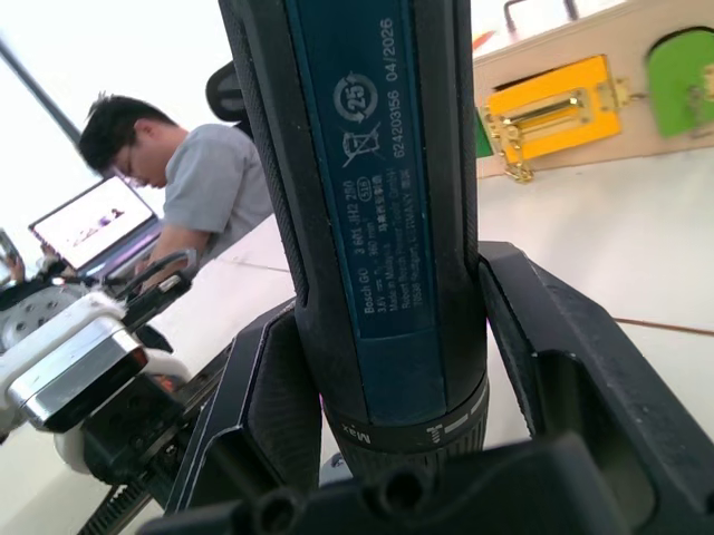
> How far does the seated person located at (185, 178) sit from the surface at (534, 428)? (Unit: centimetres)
Around 102.4 cm.
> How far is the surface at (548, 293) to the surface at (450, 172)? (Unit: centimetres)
Around 2.3 cm.
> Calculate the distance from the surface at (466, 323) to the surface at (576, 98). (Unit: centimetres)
Around 36.1 cm.
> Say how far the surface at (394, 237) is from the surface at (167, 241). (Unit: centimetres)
Around 99.4 cm.
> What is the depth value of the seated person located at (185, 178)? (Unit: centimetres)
Around 97.8 cm.
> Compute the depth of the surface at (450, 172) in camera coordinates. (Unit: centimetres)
Around 6.4 cm.
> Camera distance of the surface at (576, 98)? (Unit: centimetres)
Around 36.1 cm.
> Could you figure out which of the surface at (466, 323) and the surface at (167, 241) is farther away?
The surface at (167, 241).
